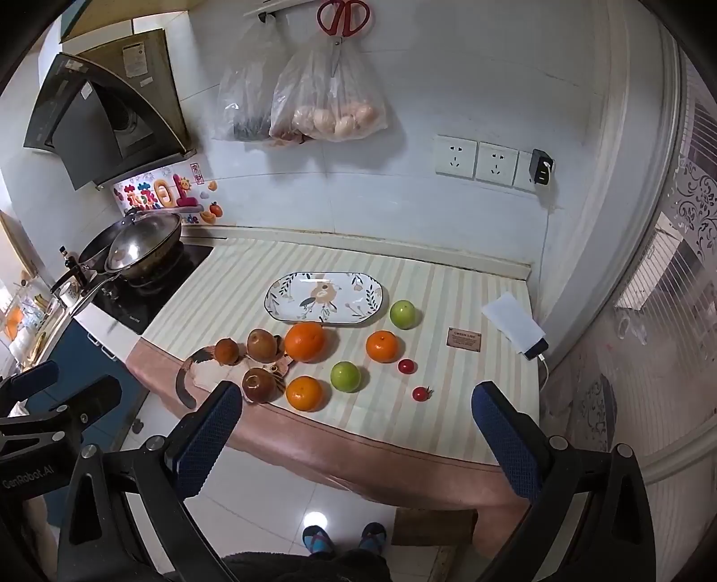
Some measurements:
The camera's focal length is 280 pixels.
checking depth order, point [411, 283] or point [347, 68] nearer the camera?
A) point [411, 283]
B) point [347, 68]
B)

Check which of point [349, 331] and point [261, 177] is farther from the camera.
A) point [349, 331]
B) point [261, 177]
B)

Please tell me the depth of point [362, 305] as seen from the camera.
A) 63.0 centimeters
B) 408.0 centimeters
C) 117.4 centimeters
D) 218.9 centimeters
A)

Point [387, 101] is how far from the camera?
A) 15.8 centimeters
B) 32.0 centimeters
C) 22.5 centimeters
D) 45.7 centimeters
D)

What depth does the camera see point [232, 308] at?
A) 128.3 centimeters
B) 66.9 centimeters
B)

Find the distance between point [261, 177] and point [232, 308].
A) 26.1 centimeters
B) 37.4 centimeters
B)

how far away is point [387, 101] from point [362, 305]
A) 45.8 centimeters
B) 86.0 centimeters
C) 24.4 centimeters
A)

